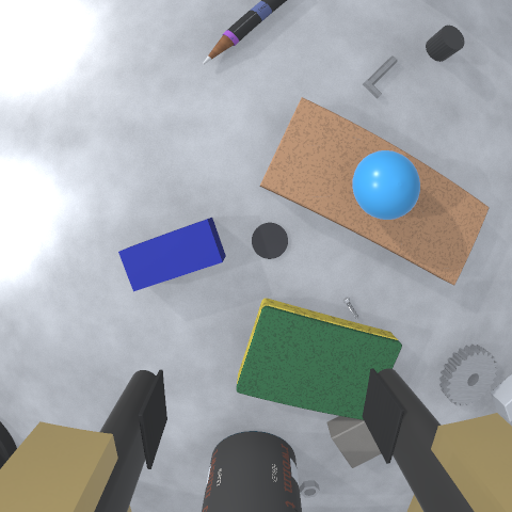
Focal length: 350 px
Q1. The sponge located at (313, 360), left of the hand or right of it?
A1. Right.

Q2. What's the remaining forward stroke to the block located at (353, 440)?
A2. 10.5 cm.

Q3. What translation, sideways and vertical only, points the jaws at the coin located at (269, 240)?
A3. Right: 0.9 cm, up: 4.2 cm.

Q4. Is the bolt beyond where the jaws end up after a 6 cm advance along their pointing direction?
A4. Yes.

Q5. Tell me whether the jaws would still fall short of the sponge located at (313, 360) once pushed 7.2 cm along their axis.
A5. Yes.

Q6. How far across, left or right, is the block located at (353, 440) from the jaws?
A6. Right: 7.8 cm.

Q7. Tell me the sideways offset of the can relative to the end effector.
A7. Left: 0.2 cm.

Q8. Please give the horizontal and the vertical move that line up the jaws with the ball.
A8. Right: 6.5 cm, up: 7.9 cm.

